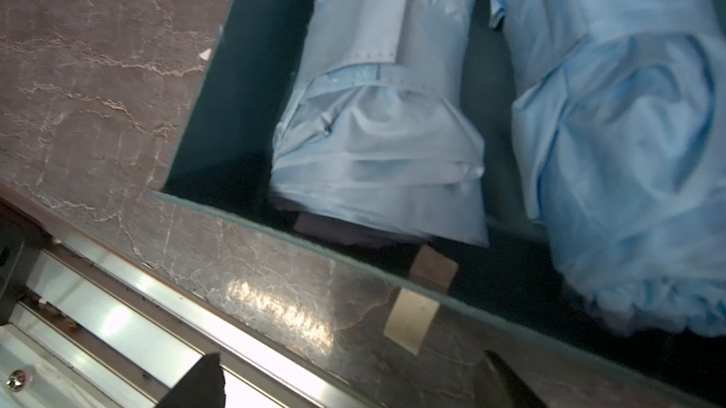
In the gripper's forward direction, the gap from the tips to the blue fabric at (643, 137) measures 0.02 metres.
Relative to where the gripper currently aims, the blue fabric at (643, 137) lies 0.08 metres to the right and 0.06 metres up.
